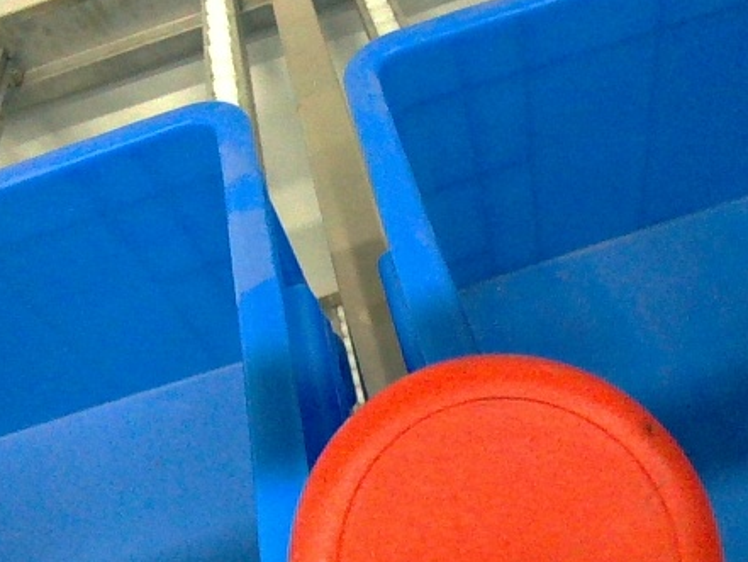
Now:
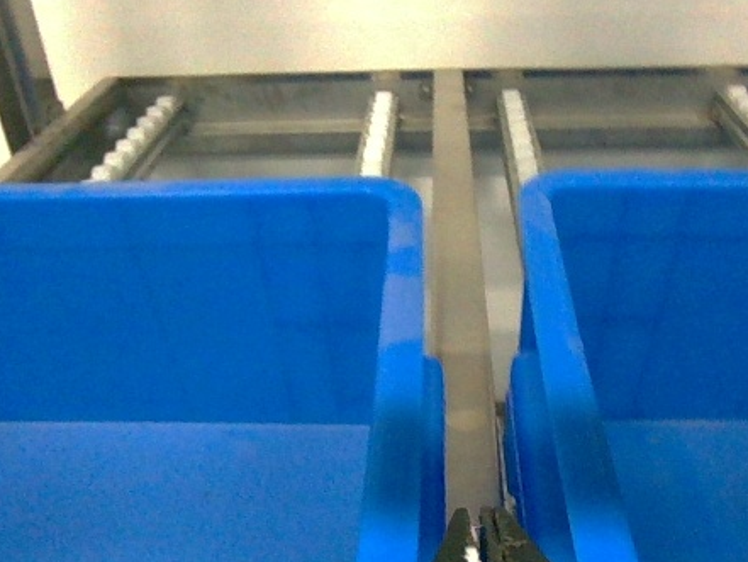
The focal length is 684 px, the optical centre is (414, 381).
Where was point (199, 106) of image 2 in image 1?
[21, 49]
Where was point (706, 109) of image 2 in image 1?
out of view
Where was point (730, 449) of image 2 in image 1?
[639, 261]
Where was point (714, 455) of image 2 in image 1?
[626, 273]
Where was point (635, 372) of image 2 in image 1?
[527, 217]
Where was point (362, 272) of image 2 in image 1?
[218, 206]
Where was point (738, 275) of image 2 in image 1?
[596, 90]
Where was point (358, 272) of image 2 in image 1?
[215, 208]
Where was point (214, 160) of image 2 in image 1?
[62, 105]
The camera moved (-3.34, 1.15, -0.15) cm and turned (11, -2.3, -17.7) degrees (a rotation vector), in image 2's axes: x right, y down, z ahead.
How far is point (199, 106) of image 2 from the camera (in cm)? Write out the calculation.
In image 1: (21, 49)
Lens distortion: small
With the camera's turn undone = (21, 49) rotated by (-11, 2.3, 17.7) degrees = (174, 115)
Disparity in x = 174 - 199 = -25 px
Pixels from centre = 174 - 414 = -240 px
Depth = (focal length · move right - pixels from centre · move ahead) / disparity = (684 · (-3.34) - (-240) · (-0.15)) / (-25) = (-2284.56 - 36) / (-25) = -2320.56 / (-25) = 92.8 cm
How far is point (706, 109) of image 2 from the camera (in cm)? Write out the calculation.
In image 1: out of view, so can't triangulate
Depth by eye ≈ 91.5 cm
